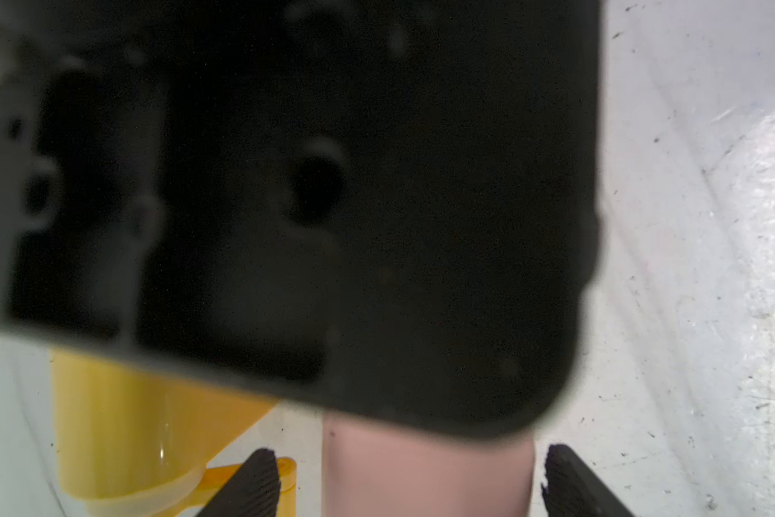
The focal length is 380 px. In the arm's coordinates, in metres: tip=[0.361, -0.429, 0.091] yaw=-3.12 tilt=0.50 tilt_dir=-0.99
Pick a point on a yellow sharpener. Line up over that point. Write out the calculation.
Yellow sharpener: at (143, 427)
Where the gripper would land: (434, 362)
Error right in the picture ≈ -0.074 m
Error up in the picture ≈ 0.000 m
Picture right, in the arm's axes = (cos(yaw), sin(yaw)) = (cos(-3.12), sin(-3.12)) = (-1.000, -0.022)
Picture up, in the arm's axes = (-sin(yaw), cos(yaw)) = (0.022, -1.000)
Move = error right · picture right + error up · picture up = -0.074 · (-1.000, -0.022) + 0.000 · (0.022, -1.000) = (0.074, 0.002) m
Target = tip + move = (0.361, -0.429) + (0.074, 0.002) = (0.435, -0.427) m
Distance to move = √(0.074² + 0.002²) = 0.074 m
Lined up to begin with (within 0.02 m)? 0.074 ≥ 0.02, so no
